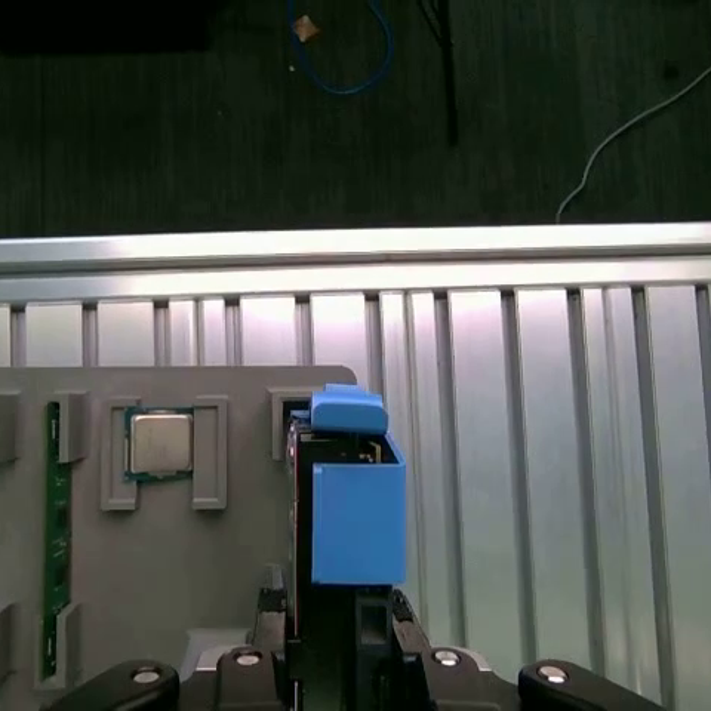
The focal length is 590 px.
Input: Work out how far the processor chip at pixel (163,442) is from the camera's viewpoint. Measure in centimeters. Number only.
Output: 31
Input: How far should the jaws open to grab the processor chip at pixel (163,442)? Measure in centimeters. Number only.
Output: 3
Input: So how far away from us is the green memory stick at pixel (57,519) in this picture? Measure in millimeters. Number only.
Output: 293
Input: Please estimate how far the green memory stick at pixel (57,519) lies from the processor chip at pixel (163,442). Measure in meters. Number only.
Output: 0.06
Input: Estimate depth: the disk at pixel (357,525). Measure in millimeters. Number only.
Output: 127
